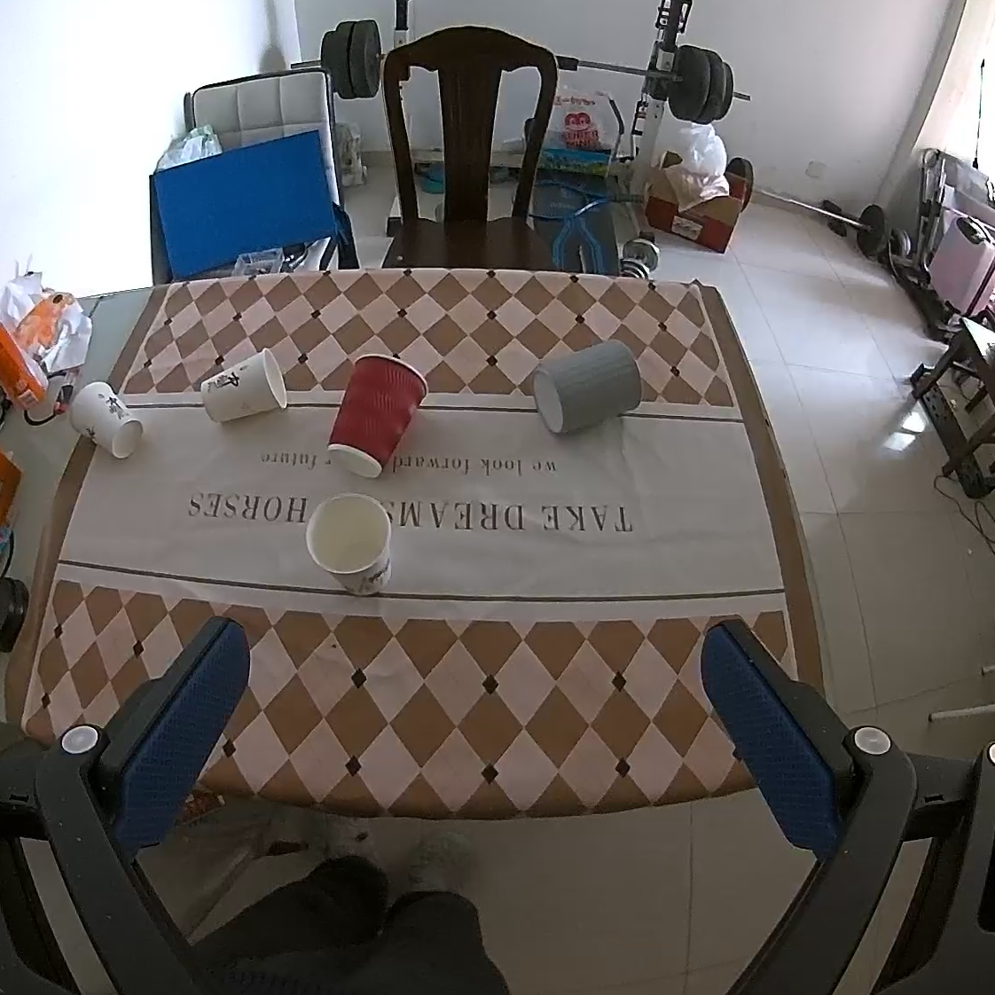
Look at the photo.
Q: Scanning the photo from right to left, which object comes up first: the grey cup at (587, 386) or the red ribbed cup at (377, 412)?
A: the grey cup
Q: After mirroring the image left-to-right, would the grey cup at (587, 386) sit to the left or right of the red ribbed cup at (377, 412)?
A: left
Q: If the photo were mistakenly rotated 180 degrees and then flipped left-to-right, which side of centre would the white printed cup at (244, 386) be on, right or left?
A: left
